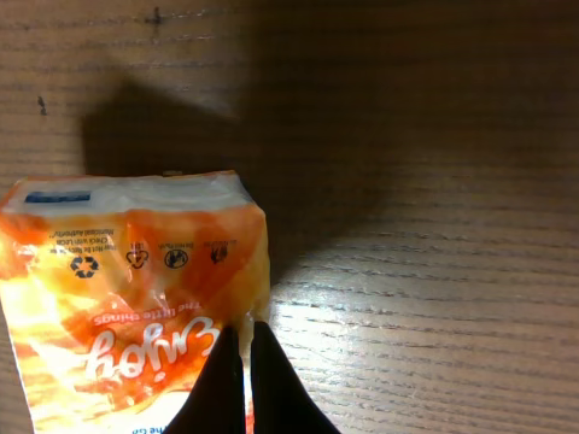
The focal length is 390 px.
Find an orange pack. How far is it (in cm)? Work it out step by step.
Pixel: (132, 261)
Edge pixels: (4, 308), (268, 300)
Size in the image = √((268 − 4)² + (308 − 300)²) = 264 px
Real size ≈ 5.8 cm
Depth = focal length × real size ÷ size in the image = 390 × 5.8 ÷ 264 = 8.6 cm
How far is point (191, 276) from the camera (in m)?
0.083
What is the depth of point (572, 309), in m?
0.093
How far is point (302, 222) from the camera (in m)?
0.098
